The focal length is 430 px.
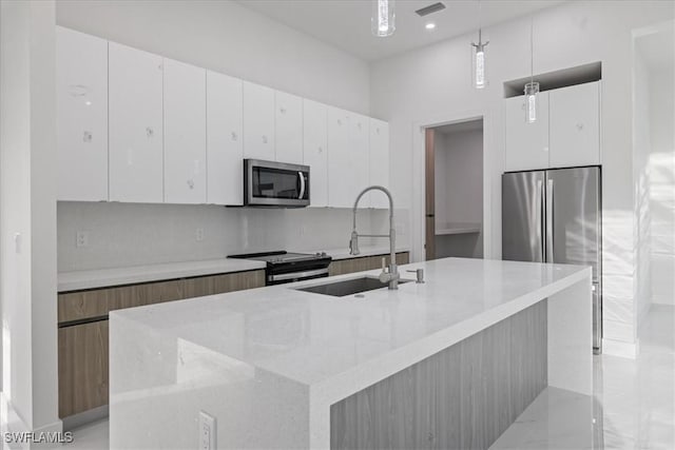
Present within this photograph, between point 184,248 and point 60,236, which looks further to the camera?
point 184,248

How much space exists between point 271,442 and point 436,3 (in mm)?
4276

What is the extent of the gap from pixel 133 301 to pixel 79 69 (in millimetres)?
1536

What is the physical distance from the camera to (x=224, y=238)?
158 inches

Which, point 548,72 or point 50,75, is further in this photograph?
point 548,72

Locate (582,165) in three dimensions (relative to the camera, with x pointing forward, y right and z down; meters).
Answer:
(3.99, 2.29, -0.55)

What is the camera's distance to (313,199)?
4.56m

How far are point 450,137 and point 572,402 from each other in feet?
18.1

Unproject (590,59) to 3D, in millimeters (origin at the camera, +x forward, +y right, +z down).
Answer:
(4016, 2367, -1552)

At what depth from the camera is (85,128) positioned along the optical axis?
9.12ft

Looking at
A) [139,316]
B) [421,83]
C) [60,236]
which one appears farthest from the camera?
[421,83]

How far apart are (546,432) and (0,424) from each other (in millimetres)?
3300

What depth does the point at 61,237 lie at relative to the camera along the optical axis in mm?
2949

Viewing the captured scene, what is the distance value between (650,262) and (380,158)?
3.87 metres

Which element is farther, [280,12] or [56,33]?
[280,12]

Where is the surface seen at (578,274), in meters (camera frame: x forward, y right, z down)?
(2.55, 1.44, 0.30)

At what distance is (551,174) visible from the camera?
4.05 m

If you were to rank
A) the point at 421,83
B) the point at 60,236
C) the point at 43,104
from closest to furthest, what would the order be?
the point at 43,104 < the point at 60,236 < the point at 421,83

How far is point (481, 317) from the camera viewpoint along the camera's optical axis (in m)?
1.52

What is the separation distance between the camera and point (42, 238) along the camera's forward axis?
2.36 m

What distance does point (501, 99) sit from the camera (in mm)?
4562

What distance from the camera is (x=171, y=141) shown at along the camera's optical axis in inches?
129

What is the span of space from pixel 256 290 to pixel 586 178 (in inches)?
131
